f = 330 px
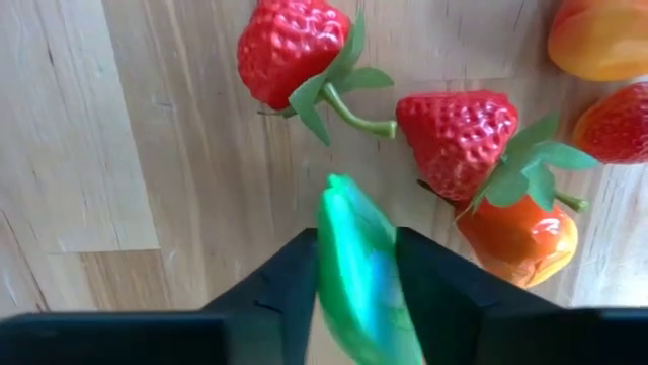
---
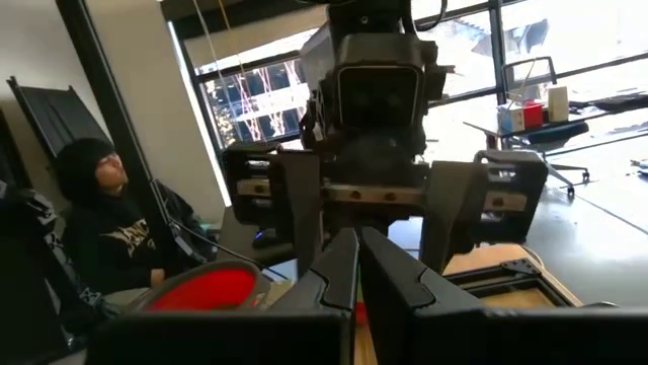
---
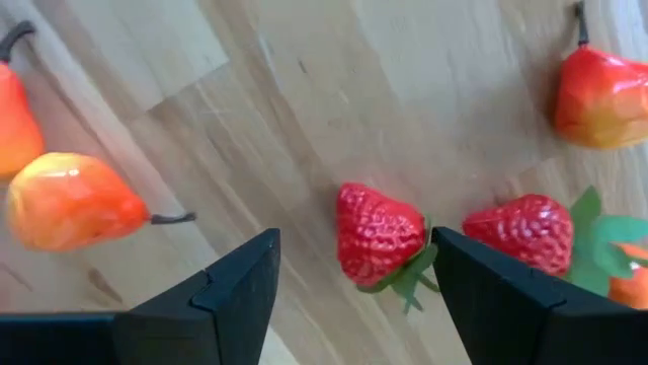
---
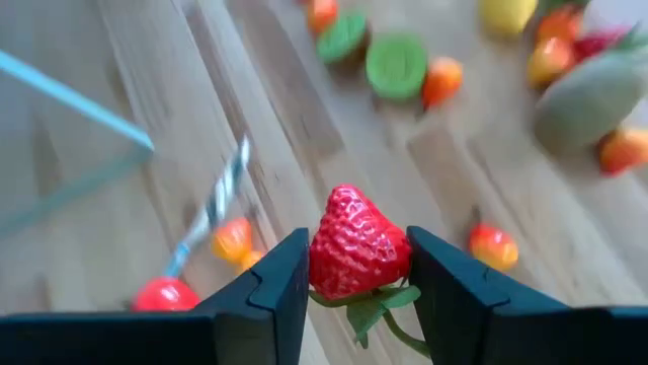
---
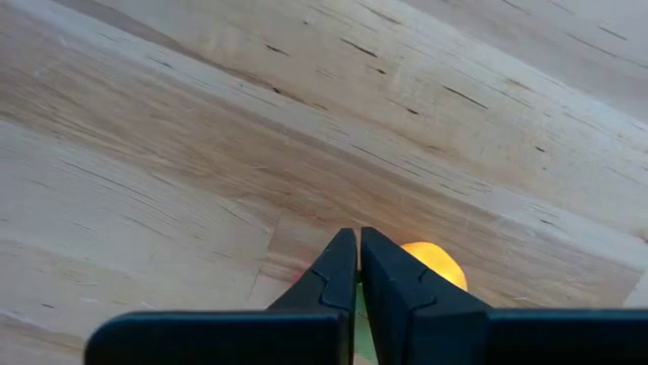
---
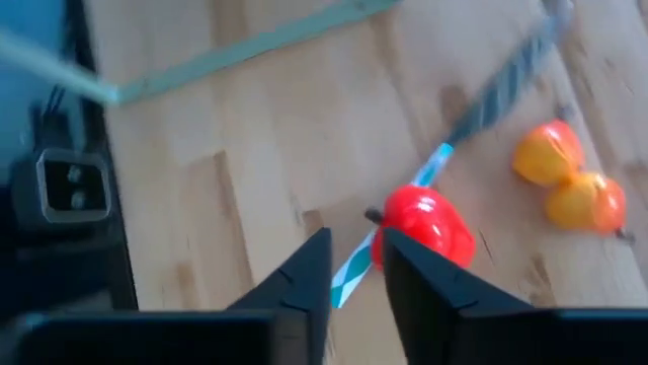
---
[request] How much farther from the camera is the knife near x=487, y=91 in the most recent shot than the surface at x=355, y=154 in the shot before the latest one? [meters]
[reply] 0.071m
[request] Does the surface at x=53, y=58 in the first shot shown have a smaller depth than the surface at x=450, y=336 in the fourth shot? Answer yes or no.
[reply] no
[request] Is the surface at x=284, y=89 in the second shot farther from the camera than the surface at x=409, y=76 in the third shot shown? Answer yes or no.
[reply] yes
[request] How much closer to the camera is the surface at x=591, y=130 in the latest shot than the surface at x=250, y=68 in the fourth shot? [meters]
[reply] 0.136m
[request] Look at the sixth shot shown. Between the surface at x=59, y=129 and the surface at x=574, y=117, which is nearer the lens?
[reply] the surface at x=574, y=117
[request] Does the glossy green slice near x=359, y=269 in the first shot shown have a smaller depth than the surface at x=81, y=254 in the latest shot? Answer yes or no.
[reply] yes
